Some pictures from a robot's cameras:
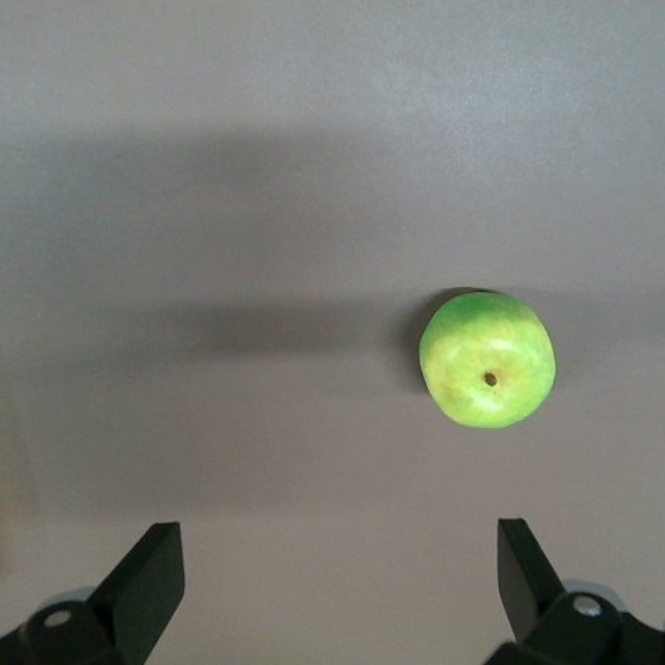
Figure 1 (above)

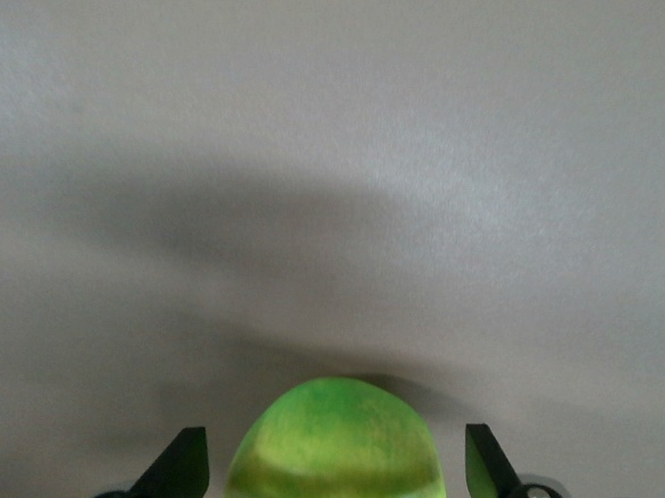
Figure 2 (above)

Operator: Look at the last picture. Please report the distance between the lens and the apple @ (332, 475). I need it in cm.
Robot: 14
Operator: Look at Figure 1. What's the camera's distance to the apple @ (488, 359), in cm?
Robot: 30
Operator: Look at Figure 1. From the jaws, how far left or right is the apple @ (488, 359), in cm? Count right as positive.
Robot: 8
